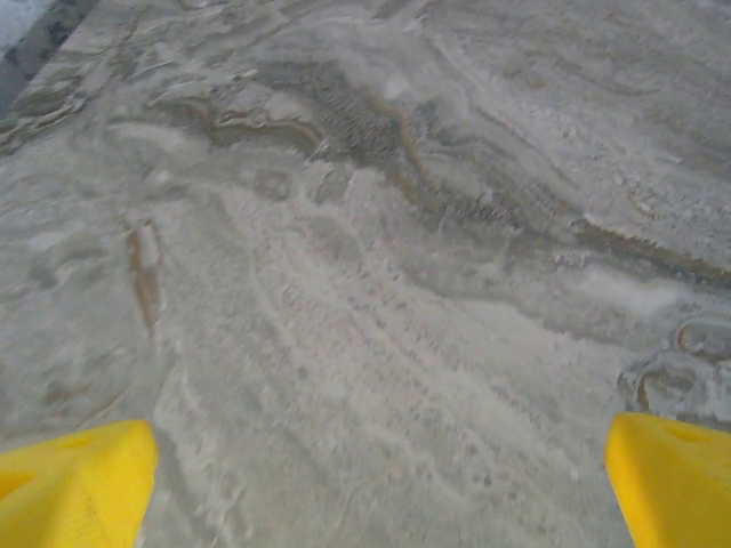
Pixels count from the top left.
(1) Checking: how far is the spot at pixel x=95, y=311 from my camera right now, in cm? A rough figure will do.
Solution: 17 cm.
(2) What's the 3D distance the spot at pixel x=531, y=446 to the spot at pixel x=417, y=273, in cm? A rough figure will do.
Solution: 7 cm or so.
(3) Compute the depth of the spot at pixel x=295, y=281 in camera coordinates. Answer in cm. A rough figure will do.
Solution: Estimated at 17 cm.
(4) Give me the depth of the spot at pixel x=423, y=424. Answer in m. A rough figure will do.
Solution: I'd estimate 0.15 m.
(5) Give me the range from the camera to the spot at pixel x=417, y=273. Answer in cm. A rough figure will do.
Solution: 17 cm.
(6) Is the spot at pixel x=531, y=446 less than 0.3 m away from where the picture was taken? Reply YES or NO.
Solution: YES.
